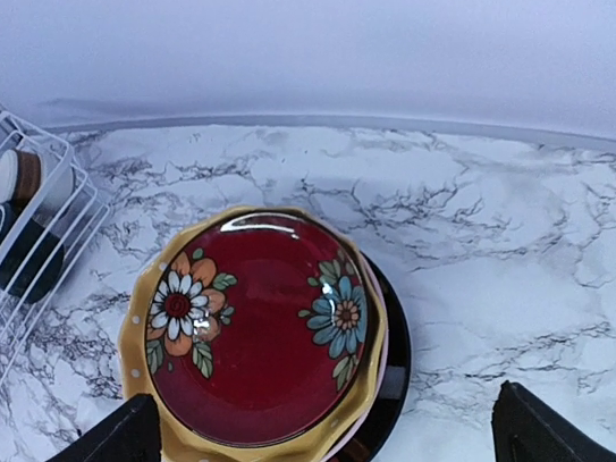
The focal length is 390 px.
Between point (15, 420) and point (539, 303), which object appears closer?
point (539, 303)

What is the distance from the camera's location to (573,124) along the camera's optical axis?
32.0 cm

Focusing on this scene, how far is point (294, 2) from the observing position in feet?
1.018

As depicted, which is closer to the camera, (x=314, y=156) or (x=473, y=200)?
(x=473, y=200)

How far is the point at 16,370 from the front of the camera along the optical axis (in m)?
0.361

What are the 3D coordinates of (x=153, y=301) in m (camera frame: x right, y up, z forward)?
(-0.113, -0.052, 0.269)

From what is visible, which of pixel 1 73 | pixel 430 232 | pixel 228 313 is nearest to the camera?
pixel 228 313

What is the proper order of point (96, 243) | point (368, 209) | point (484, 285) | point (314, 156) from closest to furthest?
point (484, 285) → point (368, 209) → point (314, 156) → point (96, 243)

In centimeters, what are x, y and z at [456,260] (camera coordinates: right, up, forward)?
(11.9, -2.4, 29.9)

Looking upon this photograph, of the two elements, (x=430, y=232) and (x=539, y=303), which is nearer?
(x=539, y=303)

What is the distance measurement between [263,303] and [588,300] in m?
0.250

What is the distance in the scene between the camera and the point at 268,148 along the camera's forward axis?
41.5 cm

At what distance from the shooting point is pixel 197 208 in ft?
1.308

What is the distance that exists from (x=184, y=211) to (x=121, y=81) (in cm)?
22.9

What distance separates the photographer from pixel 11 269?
0.321 m

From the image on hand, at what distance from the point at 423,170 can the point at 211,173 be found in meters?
0.225

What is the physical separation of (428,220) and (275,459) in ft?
0.730

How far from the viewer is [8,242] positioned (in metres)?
0.295

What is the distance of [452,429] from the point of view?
23.8cm

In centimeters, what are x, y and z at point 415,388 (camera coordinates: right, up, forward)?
(7.7, -11.5, 26.1)

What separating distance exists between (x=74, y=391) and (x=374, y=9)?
0.461 m

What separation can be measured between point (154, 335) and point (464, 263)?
24.2cm

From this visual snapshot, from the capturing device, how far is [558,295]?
0.260 metres
